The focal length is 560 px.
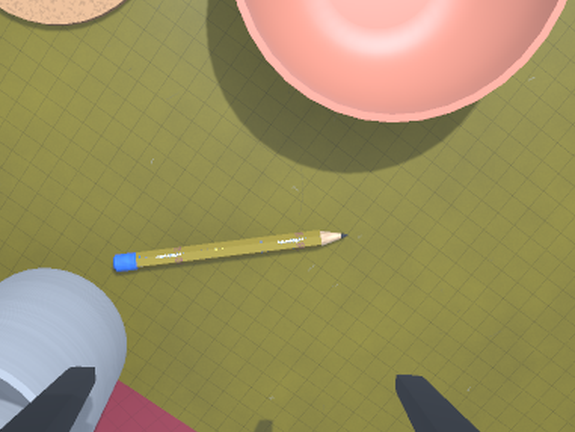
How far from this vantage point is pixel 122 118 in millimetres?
253

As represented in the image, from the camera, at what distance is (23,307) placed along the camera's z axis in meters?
0.212

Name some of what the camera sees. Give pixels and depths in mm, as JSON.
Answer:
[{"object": "pencil", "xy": [224, 249], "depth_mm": 260}]

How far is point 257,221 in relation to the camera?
0.267 m

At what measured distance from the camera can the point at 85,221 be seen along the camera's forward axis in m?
0.260

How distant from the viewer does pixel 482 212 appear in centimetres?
27.4

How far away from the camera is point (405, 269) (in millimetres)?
277

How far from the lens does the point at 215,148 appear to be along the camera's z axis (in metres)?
0.259

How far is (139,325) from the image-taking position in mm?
271
